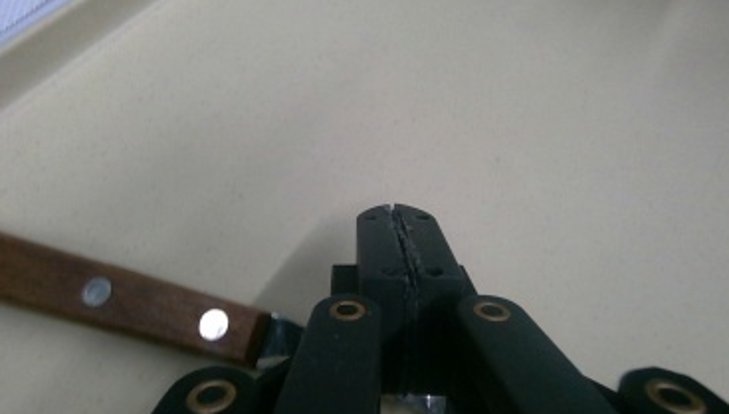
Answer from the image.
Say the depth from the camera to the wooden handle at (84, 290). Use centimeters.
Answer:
About 10.0 centimeters.
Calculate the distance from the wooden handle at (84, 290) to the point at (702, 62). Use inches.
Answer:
Just about 9.8 inches.
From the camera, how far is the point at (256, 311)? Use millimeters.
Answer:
I'd estimate 91 millimeters.
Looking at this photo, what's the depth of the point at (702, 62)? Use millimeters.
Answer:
192 millimeters, roughly.
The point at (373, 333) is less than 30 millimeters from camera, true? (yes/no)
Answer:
No
